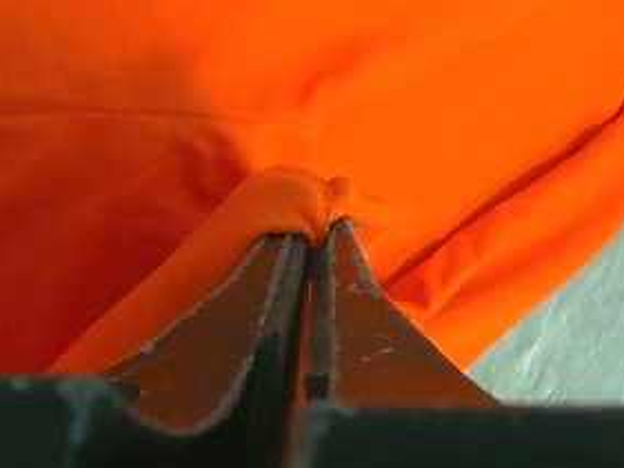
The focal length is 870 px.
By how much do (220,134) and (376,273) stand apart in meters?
0.10

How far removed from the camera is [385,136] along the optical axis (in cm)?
28.9

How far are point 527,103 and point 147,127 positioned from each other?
198 mm

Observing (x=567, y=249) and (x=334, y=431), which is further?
(x=567, y=249)

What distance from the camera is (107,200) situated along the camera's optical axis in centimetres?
20.8

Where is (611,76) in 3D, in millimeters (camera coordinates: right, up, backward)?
(146, 76, -411)

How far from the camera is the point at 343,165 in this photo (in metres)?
0.28

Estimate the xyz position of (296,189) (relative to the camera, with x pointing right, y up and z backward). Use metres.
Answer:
(-0.003, 0.008, -0.157)

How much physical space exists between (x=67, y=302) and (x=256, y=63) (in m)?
0.08

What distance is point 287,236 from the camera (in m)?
0.13

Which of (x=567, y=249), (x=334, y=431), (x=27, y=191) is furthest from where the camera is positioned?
(x=567, y=249)

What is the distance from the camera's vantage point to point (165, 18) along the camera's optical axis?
203 mm

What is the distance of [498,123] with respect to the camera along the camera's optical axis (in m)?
0.34

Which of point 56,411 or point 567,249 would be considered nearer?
point 56,411

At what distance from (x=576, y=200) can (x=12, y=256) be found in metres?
0.29

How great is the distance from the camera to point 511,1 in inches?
12.43

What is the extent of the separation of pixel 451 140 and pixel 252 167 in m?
0.11

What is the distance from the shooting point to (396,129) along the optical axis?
0.29m

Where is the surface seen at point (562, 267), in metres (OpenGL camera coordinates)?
(0.119, -0.015, -0.413)

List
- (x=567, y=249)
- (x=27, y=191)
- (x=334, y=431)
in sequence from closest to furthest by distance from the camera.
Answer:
(x=334, y=431), (x=27, y=191), (x=567, y=249)

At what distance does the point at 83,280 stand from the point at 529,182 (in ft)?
0.76

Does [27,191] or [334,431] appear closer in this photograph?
[334,431]

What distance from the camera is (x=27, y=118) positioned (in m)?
0.18
